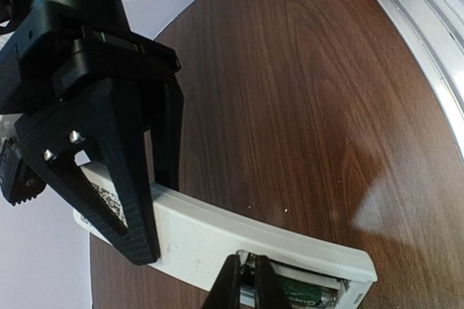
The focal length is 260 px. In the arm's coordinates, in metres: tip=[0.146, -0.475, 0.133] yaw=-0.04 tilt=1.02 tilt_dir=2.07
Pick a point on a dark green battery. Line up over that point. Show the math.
Dark green battery: at (312, 295)
Going straight down, the gripper lands at: (254, 265)
Gap right in the picture ≈ 0.018 m
Gap up in the picture ≈ -0.015 m
Picture right, in the arm's axes = (cos(yaw), sin(yaw)) = (cos(-0.04), sin(-0.04)) = (0.999, -0.040)
Picture up, in the arm's axes = (-sin(yaw), cos(yaw)) = (0.040, 0.999)
Move = gap right × picture right + gap up × picture up = 0.018 × (0.999, -0.040) + (-0.015) × (0.040, 0.999) = (0.017, -0.016) m
New position = tip + move = (0.146, -0.475) + (0.017, -0.016) = (0.163, -0.491) m
Length of the move = √(0.017² + (-0.016)²) = 0.023 m
Lined up already (within 0.02 m)? 0.023 ≥ 0.02, so no
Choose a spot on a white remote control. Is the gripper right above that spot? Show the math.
White remote control: at (223, 235)
Going straight down, the gripper lands at: (254, 265)
Gap right in the picture ≈ -0.007 m
Gap up in the picture ≈ 0.012 m
Picture right, in the arm's axes = (cos(yaw), sin(yaw)) = (cos(-0.04), sin(-0.04)) = (0.999, -0.040)
Picture up, in the arm's axes = (-sin(yaw), cos(yaw)) = (0.040, 0.999)
Move = gap right × picture right + gap up × picture up = -0.007 × (0.999, -0.040) + 0.012 × (0.040, 0.999) = (-0.007, 0.012) m
New position = tip + move = (0.146, -0.475) + (-0.007, 0.012) = (0.139, -0.463) m
Length of the move = √((-0.007)² + 0.012²) = 0.014 m
Lined up (within 0.02 m)? 0.014 < 0.02, so yes
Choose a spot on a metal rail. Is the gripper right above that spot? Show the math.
Metal rail: at (448, 84)
Going straight down, the gripper lands at: (254, 265)
Gap right in the picture ≈ 0.103 m
Gap up in the picture ≈ 0.110 m
Picture right, in the arm's axes = (cos(yaw), sin(yaw)) = (cos(-0.04), sin(-0.04)) = (0.999, -0.040)
Picture up, in the arm's axes = (-sin(yaw), cos(yaw)) = (0.040, 0.999)
Move = gap right × picture right + gap up × picture up = 0.103 × (0.999, -0.040) + 0.110 × (0.040, 0.999) = (0.107, 0.106) m
New position = tip + move = (0.146, -0.475) + (0.107, 0.106) = (0.253, -0.369) m
Length of the move = √(0.107² + 0.106²) = 0.151 m
Lined up (within 0.02 m)? 0.151 ≥ 0.02, so no
